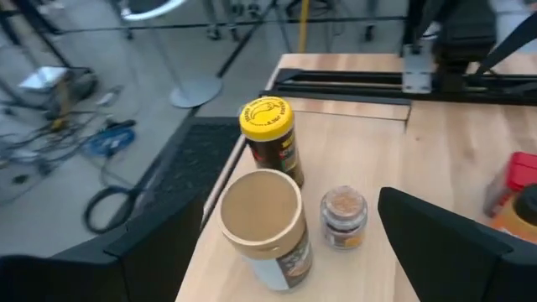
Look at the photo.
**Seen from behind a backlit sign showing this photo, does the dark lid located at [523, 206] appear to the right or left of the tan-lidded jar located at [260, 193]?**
Left.

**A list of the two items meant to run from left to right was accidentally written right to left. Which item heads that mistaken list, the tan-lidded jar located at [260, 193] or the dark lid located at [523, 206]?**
The dark lid.

